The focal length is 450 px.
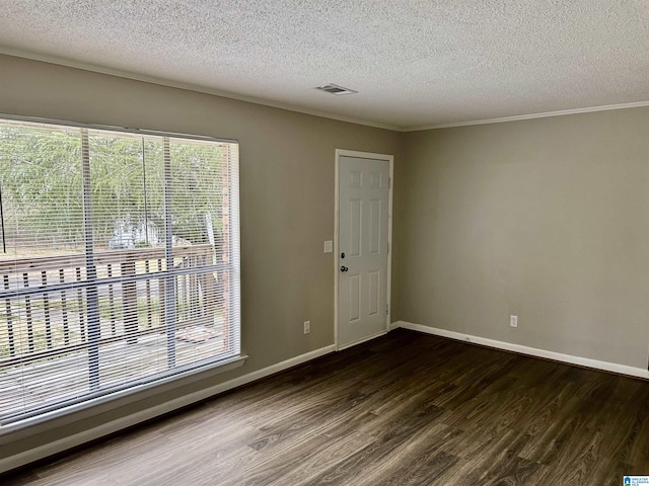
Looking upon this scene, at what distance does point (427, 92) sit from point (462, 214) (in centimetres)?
185

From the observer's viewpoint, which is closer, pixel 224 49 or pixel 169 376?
pixel 224 49

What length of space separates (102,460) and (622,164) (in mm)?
4604

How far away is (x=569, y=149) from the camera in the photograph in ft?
13.7

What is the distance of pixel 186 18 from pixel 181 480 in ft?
7.92

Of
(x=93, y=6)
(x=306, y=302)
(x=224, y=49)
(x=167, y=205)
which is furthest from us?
(x=306, y=302)

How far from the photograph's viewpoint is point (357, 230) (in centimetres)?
480

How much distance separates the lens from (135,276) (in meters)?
3.04

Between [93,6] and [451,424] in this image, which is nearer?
[93,6]

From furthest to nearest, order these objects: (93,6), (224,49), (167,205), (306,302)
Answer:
(306,302) → (167,205) → (224,49) → (93,6)

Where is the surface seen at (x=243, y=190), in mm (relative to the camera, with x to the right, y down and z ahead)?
(-655, -424, 3633)

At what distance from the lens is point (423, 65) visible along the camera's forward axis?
271 centimetres

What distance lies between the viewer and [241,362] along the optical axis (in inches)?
147

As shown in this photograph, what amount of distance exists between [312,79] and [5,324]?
2.38m

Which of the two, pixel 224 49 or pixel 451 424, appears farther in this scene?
pixel 451 424

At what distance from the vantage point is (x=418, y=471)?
8.59 ft

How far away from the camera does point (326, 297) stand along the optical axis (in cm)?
449

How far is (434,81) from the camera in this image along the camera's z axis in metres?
3.09

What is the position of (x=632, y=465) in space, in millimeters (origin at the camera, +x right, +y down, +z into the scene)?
(1829, 1323, 2656)

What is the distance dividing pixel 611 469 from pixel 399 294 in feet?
9.99

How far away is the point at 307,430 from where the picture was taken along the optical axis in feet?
10.1

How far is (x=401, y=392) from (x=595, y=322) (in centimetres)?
200

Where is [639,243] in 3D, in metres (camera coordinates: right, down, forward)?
(2.74, 0.00, 3.88)
